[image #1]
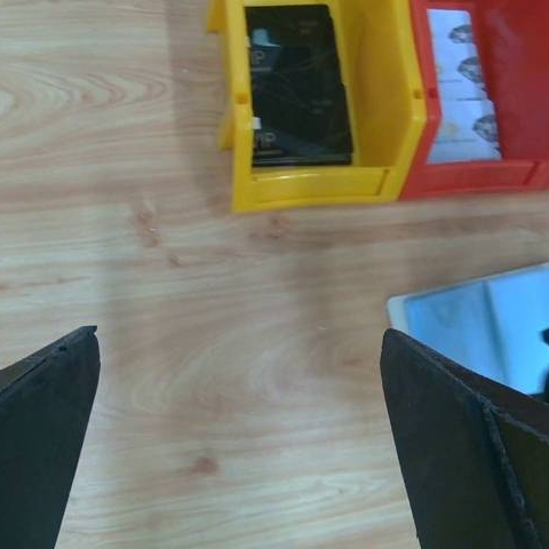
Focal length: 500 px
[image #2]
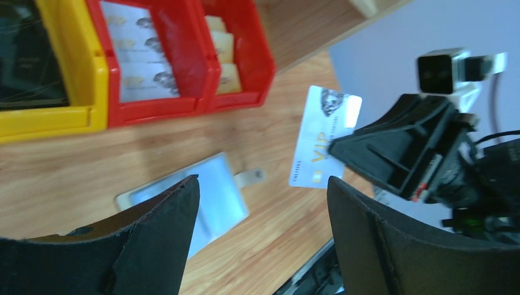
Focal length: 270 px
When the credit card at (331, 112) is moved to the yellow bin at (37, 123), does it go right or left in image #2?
Left.

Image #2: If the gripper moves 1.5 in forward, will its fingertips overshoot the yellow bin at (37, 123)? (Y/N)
N.

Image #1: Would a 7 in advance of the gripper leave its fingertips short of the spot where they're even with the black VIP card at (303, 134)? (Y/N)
Y.

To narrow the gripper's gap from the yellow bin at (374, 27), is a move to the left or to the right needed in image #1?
Right.

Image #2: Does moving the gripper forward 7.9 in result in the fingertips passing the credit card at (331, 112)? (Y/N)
Y.

